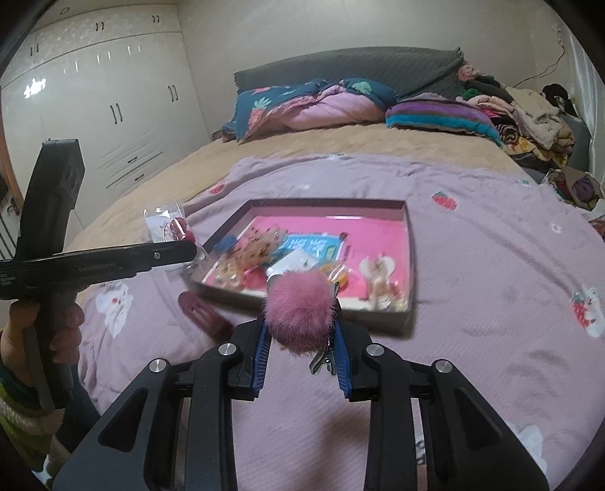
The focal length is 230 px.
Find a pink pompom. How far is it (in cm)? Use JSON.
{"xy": [299, 309], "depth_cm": 9.7}
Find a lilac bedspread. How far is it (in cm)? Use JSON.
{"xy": [469, 300], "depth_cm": 21.6}
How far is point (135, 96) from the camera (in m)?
1.522
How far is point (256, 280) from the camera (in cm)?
31.8
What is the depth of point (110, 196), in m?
1.600
